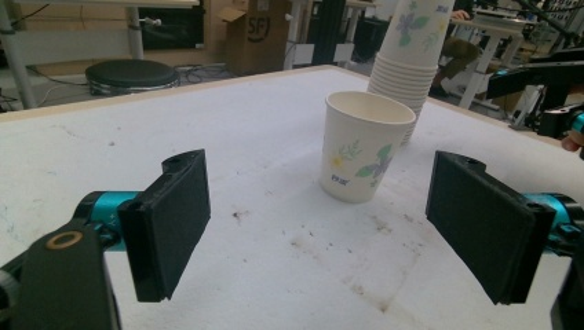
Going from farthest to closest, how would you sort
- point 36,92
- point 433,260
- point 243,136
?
point 36,92, point 243,136, point 433,260

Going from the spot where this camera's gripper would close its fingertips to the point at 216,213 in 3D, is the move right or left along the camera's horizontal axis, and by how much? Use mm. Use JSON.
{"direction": "left", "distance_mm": 67}

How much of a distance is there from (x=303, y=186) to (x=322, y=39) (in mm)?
1483

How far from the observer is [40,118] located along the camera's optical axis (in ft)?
1.02

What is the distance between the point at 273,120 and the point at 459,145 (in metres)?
0.27

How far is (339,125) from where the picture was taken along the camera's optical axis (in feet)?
0.76

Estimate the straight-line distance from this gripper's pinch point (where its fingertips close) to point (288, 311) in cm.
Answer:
9.5

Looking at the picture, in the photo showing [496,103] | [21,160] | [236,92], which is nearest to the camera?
[21,160]

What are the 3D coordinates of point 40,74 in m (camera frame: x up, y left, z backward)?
(0.582, 1.620, -1.910)

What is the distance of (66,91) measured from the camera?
1.88m

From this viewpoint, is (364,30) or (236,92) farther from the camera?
(364,30)

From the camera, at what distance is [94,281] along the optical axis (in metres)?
0.05

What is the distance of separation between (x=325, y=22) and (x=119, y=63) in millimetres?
996

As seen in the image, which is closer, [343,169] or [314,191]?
[343,169]

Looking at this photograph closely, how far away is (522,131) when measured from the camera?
53.2 cm

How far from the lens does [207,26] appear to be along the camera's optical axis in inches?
106.72

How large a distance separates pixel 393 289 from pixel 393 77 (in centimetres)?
23.9

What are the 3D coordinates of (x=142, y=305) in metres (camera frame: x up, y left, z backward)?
(-0.076, 0.080, -0.159)

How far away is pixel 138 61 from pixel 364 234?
4.273ft

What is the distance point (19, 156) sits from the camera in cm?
25.3

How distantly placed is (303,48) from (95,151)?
2.21m

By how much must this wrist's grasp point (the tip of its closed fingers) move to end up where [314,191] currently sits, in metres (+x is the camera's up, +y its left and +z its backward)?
(-0.017, -0.011, -0.158)

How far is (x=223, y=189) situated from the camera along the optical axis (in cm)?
25.6

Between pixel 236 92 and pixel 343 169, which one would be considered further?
pixel 236 92

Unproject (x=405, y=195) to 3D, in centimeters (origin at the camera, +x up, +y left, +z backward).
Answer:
(-3.0, -10.9, -28.8)

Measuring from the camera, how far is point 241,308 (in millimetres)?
166

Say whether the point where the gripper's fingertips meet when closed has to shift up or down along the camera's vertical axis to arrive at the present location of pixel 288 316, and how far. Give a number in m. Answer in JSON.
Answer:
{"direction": "down", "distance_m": 0.078}
